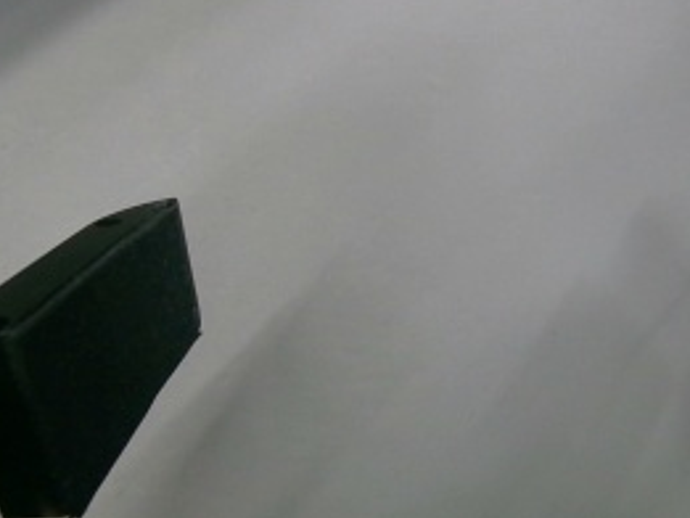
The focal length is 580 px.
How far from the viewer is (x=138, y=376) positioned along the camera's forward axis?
76 millimetres

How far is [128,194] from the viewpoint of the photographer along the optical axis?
0.141 m

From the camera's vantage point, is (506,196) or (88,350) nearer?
(88,350)

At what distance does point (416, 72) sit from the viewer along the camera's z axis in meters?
0.140

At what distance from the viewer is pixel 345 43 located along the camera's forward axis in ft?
0.485

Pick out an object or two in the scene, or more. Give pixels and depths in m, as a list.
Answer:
- bare tabletop (461,120): 0.132 m

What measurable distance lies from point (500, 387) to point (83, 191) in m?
0.105

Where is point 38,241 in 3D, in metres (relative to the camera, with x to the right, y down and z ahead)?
(-0.068, -0.004, 0.140)

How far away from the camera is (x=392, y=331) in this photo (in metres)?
0.116

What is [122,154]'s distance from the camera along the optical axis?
145 mm

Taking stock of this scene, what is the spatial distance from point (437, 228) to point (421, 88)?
0.126 feet

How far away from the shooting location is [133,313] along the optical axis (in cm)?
7.4

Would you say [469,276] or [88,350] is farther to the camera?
[469,276]

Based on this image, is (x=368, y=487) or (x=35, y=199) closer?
(x=368, y=487)

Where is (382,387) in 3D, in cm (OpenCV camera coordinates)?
(0.7, 2.5, 11.2)

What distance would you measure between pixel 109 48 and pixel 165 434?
4.07 inches

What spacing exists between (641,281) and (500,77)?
2.34 inches

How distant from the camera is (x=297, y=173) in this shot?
13.5 centimetres
